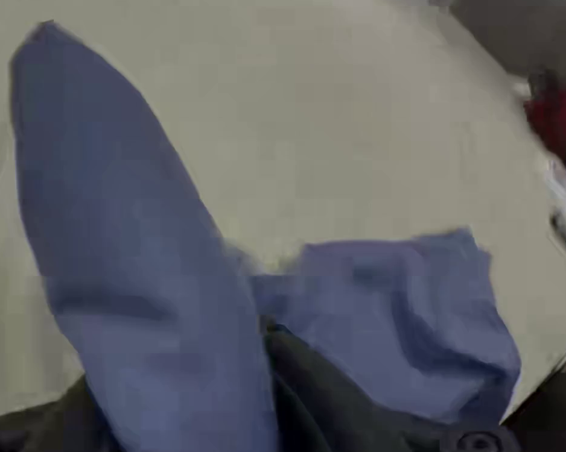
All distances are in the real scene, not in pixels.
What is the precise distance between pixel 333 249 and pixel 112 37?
0.328 meters

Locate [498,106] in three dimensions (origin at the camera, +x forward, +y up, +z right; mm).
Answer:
(678, 246, 516)

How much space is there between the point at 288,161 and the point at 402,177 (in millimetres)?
146

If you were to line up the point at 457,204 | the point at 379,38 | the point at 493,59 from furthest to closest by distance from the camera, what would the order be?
the point at 493,59 → the point at 379,38 → the point at 457,204

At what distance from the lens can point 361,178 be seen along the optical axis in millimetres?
348

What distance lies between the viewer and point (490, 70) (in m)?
0.832

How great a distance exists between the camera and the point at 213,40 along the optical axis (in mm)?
377

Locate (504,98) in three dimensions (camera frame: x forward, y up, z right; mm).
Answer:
(735, 289, 584)

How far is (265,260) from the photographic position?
25.9 cm

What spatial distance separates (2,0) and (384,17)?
0.773m

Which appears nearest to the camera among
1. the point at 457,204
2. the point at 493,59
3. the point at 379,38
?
the point at 457,204

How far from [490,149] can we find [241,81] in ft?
1.477

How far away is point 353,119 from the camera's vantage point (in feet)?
1.311

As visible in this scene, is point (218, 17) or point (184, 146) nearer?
point (184, 146)

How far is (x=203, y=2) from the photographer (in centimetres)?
42.3

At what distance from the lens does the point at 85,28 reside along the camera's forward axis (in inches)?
11.95

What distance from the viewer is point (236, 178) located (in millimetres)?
285

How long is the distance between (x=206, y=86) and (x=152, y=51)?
8.0cm

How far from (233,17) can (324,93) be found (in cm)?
18.1

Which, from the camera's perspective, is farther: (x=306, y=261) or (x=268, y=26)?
(x=268, y=26)

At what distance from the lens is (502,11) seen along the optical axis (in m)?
0.867

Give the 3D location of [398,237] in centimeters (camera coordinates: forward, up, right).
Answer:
(32.8, -1.3, 11.3)
